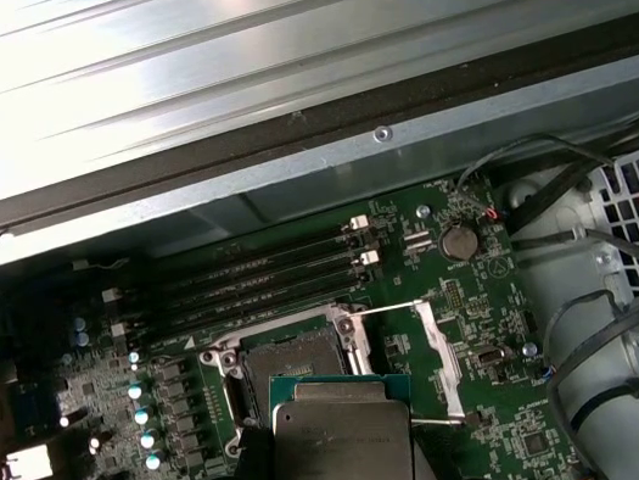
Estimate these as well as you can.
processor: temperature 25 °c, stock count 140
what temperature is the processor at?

25 °c

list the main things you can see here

a green circuit board, a processor, an open socket, memory slots, a coin battery, black cables and a metal case.

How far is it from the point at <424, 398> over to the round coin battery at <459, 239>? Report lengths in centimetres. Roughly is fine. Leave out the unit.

9

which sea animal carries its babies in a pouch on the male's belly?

the male seahorse carries the babies in its pouch.

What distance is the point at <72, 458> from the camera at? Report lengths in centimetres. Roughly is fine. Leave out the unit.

27

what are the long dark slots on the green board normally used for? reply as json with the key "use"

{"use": "holding memory modules"}

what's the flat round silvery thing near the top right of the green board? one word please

battery

